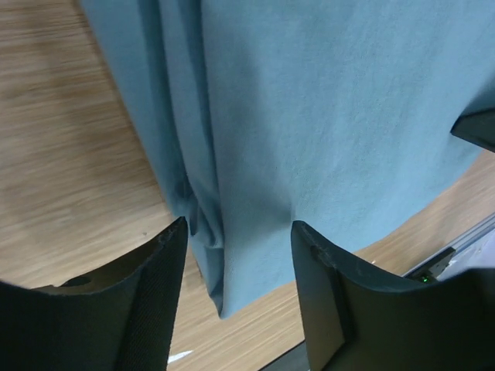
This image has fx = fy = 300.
- fingertips to the teal cloth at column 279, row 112 along approach axis: 0.019 m.
- the teal cloth lateral side relative to the gripper: Right.
